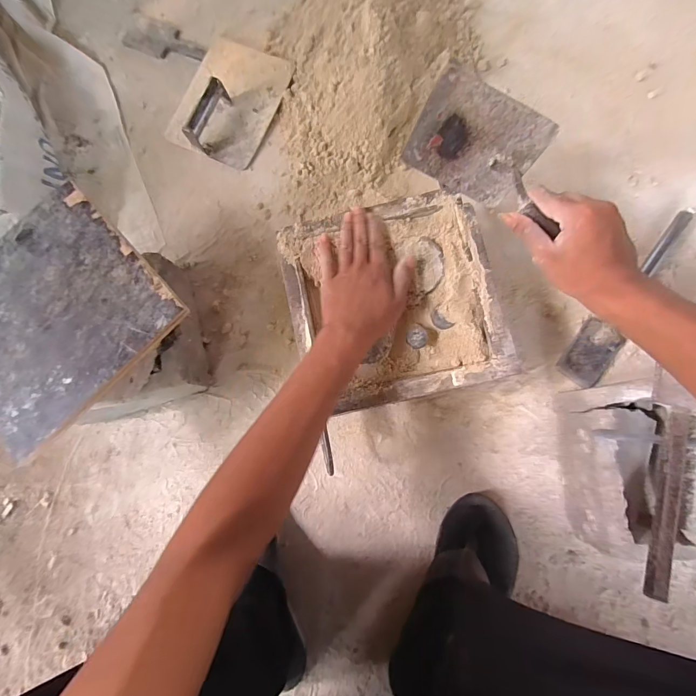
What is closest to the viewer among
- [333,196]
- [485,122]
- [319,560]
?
[485,122]

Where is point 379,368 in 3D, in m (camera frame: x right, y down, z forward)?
(0.038, 0.025, 0.457)

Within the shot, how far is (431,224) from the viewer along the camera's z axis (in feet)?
1.548

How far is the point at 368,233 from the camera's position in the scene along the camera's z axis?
45.4 cm

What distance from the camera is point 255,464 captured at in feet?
1.023

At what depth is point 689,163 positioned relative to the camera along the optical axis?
0.577m

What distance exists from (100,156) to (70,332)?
409 millimetres

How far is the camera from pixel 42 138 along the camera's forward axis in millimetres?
611

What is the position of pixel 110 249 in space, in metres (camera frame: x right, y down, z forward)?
(-0.282, -0.117, 0.442)

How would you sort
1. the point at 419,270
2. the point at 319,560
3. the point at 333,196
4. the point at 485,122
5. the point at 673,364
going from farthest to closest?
the point at 333,196 > the point at 319,560 > the point at 419,270 > the point at 485,122 > the point at 673,364

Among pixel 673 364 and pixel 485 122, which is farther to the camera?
pixel 485 122

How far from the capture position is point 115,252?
1.452 feet

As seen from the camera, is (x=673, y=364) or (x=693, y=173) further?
(x=693, y=173)

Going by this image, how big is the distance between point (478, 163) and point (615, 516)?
0.432 meters

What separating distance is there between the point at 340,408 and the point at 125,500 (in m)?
0.380

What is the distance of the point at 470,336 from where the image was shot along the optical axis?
44.1cm

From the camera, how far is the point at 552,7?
63.5 cm

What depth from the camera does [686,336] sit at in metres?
0.290

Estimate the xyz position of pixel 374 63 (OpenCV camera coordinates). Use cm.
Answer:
(3.8, -41.4, 54.5)

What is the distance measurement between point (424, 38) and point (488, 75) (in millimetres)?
123

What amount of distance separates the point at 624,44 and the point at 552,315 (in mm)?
483

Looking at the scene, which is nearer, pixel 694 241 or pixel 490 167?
pixel 490 167

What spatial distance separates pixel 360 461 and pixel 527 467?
240 millimetres
